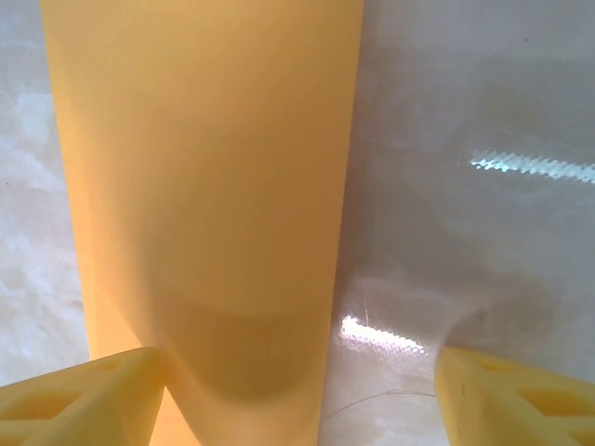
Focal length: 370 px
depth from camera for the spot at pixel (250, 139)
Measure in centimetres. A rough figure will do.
8 cm
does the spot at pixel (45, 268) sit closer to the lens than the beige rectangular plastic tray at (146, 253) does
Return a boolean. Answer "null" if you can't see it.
null
